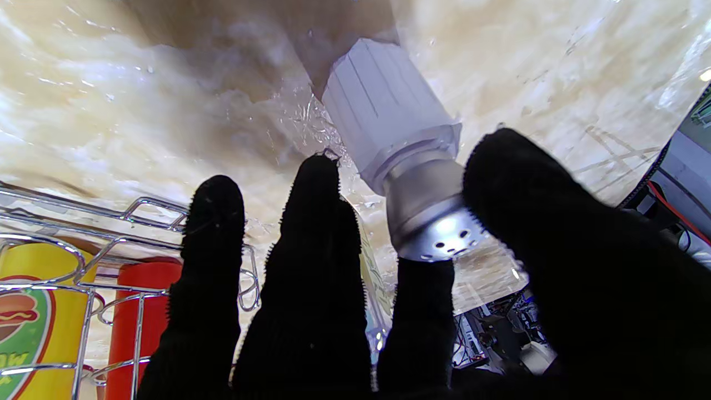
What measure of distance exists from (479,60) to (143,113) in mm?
167

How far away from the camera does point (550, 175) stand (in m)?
0.064

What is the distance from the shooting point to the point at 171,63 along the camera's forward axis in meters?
0.120

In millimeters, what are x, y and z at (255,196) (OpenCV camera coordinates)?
(-57, -1, 198)

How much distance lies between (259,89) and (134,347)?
170mm

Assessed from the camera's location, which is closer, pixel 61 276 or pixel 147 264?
pixel 61 276

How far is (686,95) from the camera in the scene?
0.253 meters

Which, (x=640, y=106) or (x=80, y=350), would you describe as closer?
(x=80, y=350)

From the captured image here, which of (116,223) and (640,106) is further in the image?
(640,106)

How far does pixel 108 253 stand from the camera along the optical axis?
201mm

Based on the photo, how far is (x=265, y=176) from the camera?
0.187 meters

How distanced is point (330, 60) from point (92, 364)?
19.16 inches

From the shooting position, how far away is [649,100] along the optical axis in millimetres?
242

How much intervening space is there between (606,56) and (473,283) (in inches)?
19.38

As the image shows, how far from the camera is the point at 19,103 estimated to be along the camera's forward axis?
0.115m

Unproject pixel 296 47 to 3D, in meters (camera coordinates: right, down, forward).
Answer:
(-0.019, -0.064, 0.129)

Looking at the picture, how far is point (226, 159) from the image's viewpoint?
16.7cm

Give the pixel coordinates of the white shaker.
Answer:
[389,121]
